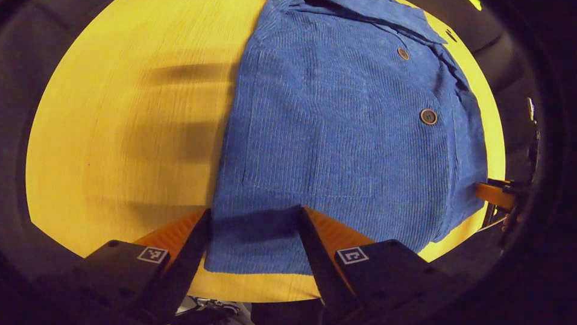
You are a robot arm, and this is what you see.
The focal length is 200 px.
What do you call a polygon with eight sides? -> An octagon
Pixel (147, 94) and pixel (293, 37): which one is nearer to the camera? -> pixel (147, 94)
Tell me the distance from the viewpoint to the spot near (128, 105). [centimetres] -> 14.0
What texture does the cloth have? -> Fine ribbed lines, like corduroy
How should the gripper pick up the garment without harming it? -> Gently pinch the fabric's edge
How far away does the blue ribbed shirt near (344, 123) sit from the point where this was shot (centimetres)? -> 16.9
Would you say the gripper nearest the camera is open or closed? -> Open
